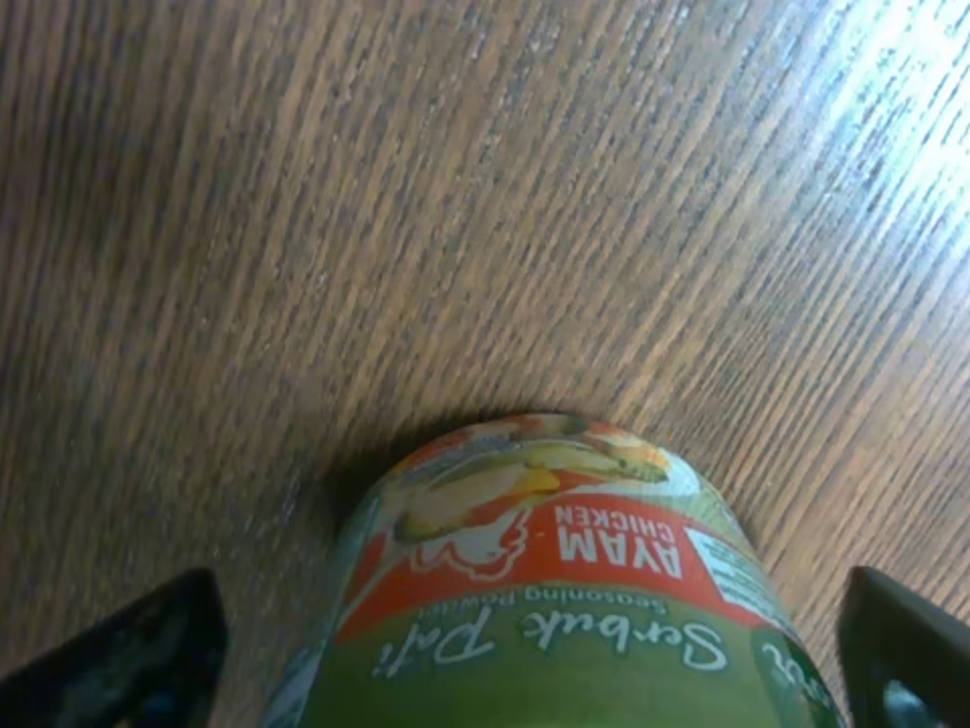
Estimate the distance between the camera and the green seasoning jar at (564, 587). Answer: 5.8 cm.
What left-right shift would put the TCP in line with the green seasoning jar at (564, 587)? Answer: 0.3 cm right.
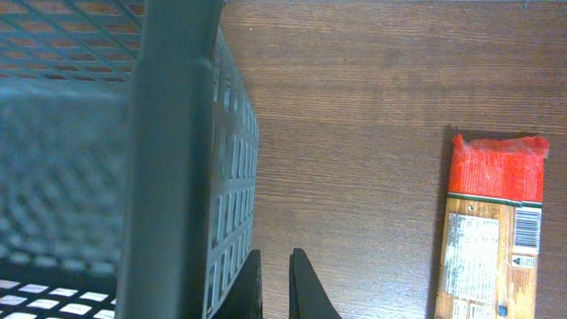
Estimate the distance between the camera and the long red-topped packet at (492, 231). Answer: 27.6 cm.
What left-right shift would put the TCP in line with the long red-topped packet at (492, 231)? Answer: 20.3 cm right.
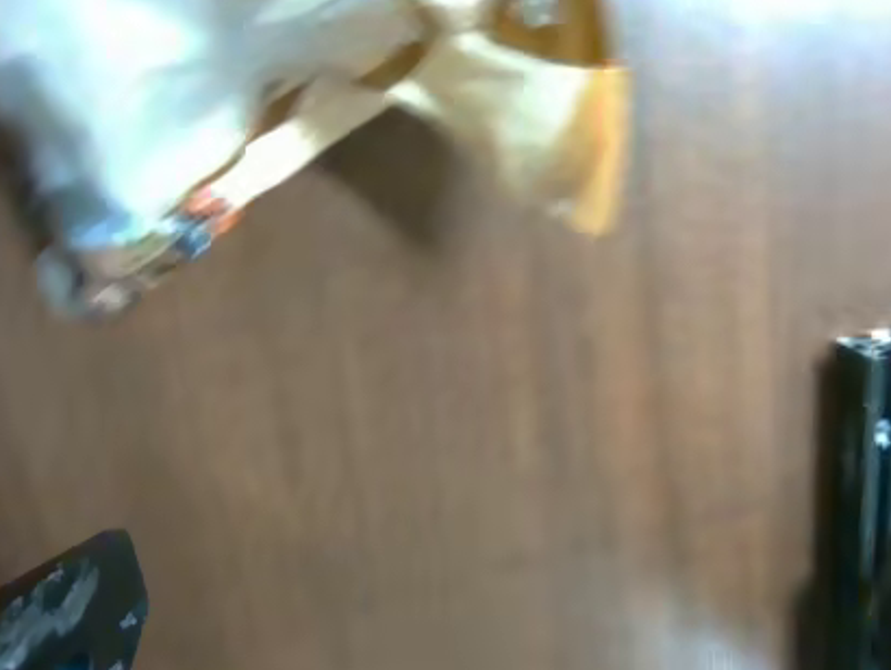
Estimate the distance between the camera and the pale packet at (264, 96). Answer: 18.8 cm.
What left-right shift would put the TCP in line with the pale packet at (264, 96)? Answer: 6.8 cm left.
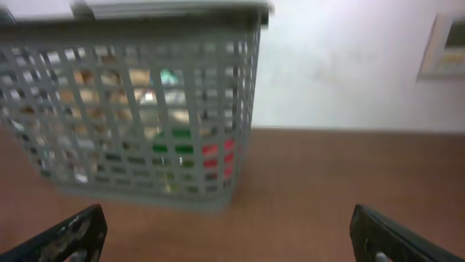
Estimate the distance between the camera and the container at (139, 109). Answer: 27.3 cm.
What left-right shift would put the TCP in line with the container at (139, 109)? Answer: 10.7 cm left.
